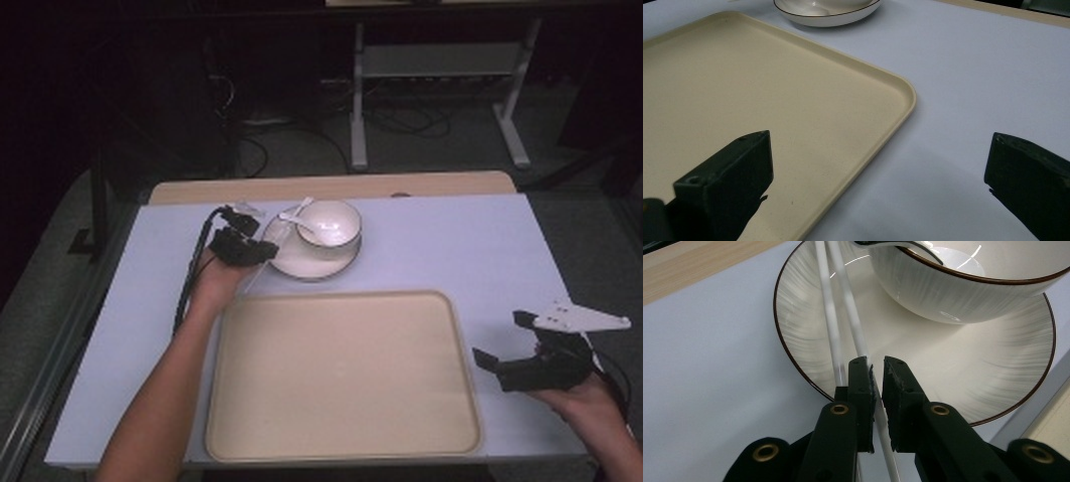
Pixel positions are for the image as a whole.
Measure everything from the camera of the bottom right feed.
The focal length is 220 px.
what depth is point (843, 325) at
Measure in centimeters.
16.0 cm.
Looking at this photo, what's the depth of the plate at (965, 376), in centimeters?
14.4 cm.
how far away is the plate at (965, 376) from point (1008, 332)
Measure in centimeters.
4.9 cm.
Looking at this photo, what's the depth of point (1064, 334), in centimeters?
17.4 cm.
Can you tell how far point (822, 422) is from the camera, in centimeters?
6.3 cm.
How far into the scene is point (917, 332), counting from the camera, in centimeters?
16.0 cm.
What's the 3D distance point (911, 351) to point (1064, 334), in centimeters?
13.1 cm.
How far does the camera sit from point (1008, 332), in centimeters?
15.5 cm.
